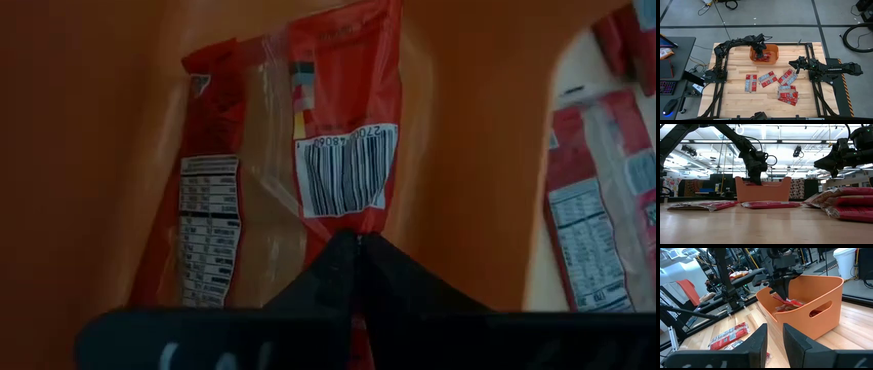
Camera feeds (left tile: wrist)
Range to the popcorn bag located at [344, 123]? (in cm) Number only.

11

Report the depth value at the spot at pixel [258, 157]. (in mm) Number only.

124

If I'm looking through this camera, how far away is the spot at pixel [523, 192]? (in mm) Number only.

134

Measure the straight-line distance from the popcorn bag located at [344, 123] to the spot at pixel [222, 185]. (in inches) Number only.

2

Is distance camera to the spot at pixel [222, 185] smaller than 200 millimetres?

yep

